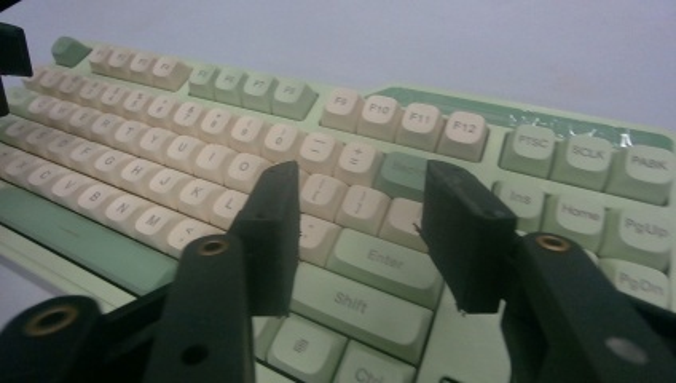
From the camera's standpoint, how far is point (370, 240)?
0.128 metres

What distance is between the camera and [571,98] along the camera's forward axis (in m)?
0.199

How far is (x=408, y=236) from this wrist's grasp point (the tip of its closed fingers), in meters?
0.025

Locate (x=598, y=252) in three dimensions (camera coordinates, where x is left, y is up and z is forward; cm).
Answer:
(-8.9, -2.1, 11.7)

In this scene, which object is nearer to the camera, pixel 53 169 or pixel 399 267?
pixel 399 267

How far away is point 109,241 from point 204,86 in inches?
3.63

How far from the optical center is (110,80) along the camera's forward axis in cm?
21.7

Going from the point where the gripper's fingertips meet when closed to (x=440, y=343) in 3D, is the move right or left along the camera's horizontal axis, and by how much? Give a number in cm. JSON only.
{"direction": "right", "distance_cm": 2.5}

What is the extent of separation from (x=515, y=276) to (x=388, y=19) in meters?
0.251

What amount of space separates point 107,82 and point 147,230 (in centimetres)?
12.9

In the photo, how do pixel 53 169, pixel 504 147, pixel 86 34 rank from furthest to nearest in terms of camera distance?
pixel 86 34 → pixel 53 169 → pixel 504 147

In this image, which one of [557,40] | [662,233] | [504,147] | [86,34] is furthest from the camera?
[86,34]

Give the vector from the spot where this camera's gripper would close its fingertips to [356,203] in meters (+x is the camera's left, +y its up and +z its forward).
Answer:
(0.001, 0.002, 0.025)

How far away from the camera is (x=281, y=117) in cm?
17.7

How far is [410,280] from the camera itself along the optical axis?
118 millimetres

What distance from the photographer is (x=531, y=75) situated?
0.214m

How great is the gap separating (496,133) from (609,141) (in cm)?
4.2

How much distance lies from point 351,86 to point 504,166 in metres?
0.122

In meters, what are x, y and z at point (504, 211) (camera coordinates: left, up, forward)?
(-0.036, -0.004, 0.074)

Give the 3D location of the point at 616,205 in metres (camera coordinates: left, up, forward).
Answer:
(-0.100, -0.005, 0.123)

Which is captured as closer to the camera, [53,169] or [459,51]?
[53,169]

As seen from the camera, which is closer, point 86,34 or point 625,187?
point 625,187

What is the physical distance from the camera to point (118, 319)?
63mm

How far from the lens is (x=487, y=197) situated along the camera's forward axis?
8.1 cm

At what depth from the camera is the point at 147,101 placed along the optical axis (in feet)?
0.621

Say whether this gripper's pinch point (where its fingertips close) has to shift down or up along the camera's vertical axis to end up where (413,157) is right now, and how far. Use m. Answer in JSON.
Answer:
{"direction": "up", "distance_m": 0.020}

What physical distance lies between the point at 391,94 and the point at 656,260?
119 mm
